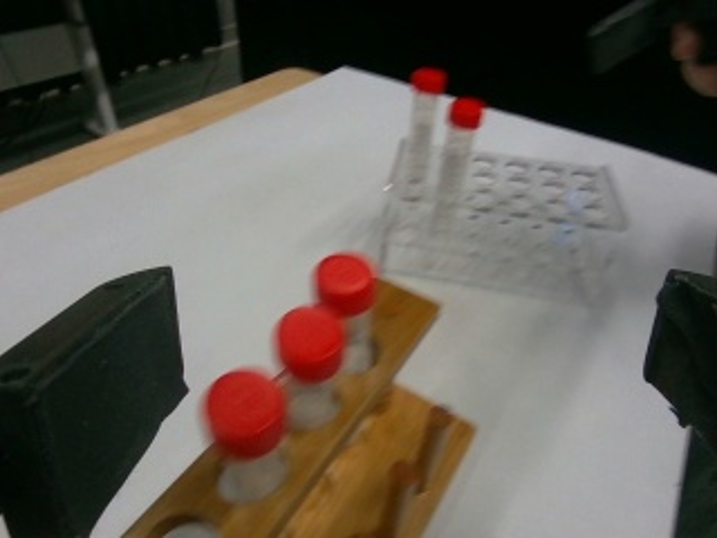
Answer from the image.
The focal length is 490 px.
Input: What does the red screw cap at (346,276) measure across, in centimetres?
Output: Close to 1.9 centimetres.
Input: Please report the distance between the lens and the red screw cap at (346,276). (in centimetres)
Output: Its depth is about 15.8 centimetres.
